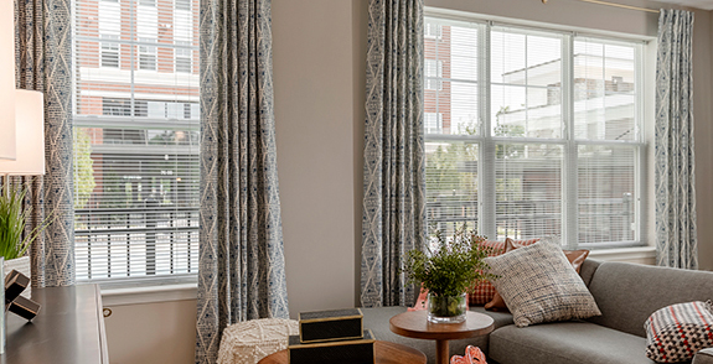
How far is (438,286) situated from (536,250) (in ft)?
3.84

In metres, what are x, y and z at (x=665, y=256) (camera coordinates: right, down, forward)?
(2.43, 0.59, 4.87)

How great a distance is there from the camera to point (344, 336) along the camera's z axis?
7.18 ft

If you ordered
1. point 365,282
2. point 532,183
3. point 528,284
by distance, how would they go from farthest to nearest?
point 532,183, point 365,282, point 528,284

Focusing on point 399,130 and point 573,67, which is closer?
point 399,130

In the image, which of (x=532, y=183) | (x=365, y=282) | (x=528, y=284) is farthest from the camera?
(x=532, y=183)

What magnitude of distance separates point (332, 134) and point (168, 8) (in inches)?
42.8

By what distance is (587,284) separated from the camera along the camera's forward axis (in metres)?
3.51

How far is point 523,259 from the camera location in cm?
342

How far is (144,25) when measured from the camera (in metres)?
3.60

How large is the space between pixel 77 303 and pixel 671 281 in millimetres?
2528

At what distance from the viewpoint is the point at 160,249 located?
142 inches

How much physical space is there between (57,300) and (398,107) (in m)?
2.21

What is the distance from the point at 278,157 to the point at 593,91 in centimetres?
264

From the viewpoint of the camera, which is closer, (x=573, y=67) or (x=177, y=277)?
(x=177, y=277)

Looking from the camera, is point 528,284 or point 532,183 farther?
point 532,183

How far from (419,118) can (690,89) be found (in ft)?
7.97

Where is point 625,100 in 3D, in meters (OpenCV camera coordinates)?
(2.18, -0.66, 5.07)

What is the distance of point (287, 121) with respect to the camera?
3.68m

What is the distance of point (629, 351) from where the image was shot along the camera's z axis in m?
2.59

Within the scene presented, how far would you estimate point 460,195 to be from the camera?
4.47 meters

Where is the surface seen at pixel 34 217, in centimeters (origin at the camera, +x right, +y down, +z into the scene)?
(-145, 17, 320)

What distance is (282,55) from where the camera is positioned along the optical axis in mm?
3667
